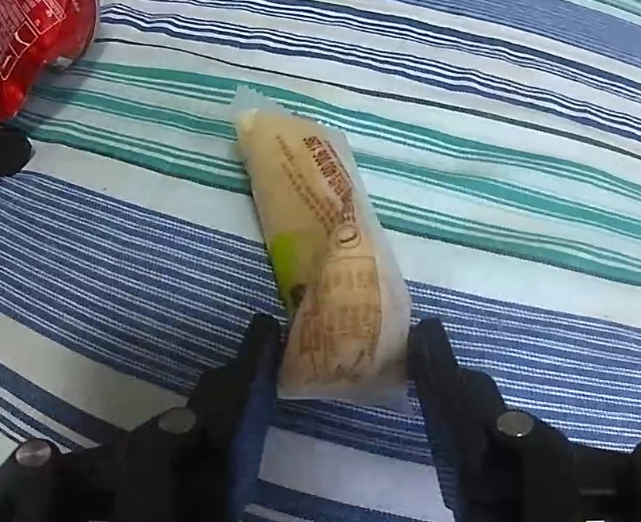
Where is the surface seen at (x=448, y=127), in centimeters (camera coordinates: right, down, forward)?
(4.1, -4.2, 14.8)

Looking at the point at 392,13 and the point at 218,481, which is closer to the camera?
the point at 218,481

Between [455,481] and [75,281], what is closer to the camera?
[455,481]

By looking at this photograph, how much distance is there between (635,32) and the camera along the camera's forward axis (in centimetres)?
19.3

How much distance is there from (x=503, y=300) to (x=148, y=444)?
0.090m

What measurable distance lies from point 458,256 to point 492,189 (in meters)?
0.027

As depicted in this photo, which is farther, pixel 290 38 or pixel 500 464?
pixel 290 38

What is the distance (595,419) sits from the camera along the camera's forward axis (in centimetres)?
10.1

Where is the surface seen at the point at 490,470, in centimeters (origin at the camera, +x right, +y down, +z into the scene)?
(2.7, 3.4, 7.0)

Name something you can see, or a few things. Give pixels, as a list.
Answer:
- yellowish plastic food wrapper [326,255]

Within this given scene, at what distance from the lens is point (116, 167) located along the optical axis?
137 millimetres

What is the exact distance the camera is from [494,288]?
12.0cm

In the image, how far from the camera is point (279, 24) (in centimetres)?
17.7

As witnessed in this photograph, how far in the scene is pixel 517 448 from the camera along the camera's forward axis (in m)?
0.070

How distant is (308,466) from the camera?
10.3 centimetres

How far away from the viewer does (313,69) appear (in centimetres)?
16.3

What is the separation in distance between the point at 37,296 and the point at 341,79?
0.393ft

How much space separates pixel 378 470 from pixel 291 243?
58 millimetres
